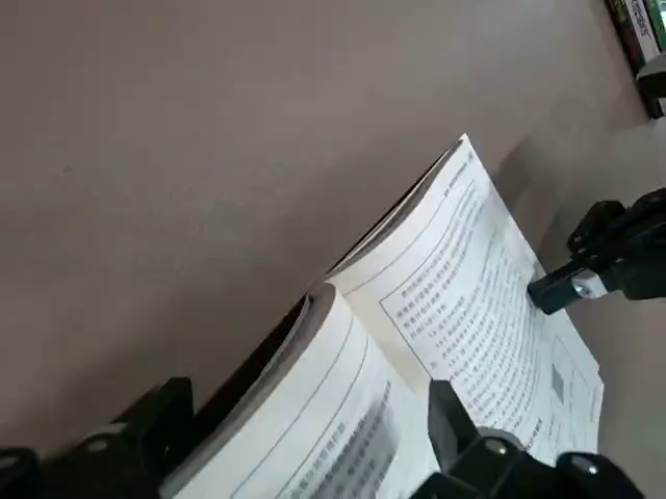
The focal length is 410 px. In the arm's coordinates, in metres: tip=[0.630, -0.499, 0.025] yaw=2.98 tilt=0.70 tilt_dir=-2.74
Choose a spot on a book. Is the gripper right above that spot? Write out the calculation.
Book: pixel (427, 301)
Spot straight below the gripper: (313, 385)
Gap right in the picture ≈ 0.073 m
Gap up in the picture ≈ 0.037 m
Picture right, in the arm's axes = (cos(yaw), sin(yaw)) = (cos(2.98), sin(2.98)) = (-0.987, 0.161)
Picture up, in the arm's axes = (-sin(yaw), cos(yaw)) = (-0.161, -0.987)
Move = gap right * picture right + gap up * picture up = 0.073 * (-0.987, 0.161) + 0.037 * (-0.161, -0.987) = (-0.078, -0.025) m
Goal = tip + move = (0.630, -0.499) + (-0.078, -0.025) = (0.552, -0.524) m
Distance to move = sqrt((-0.078)^2 + (-0.025)^2) = 0.082 m
Lined up (within 0.02 m)? 0.082 >= 0.02, so no
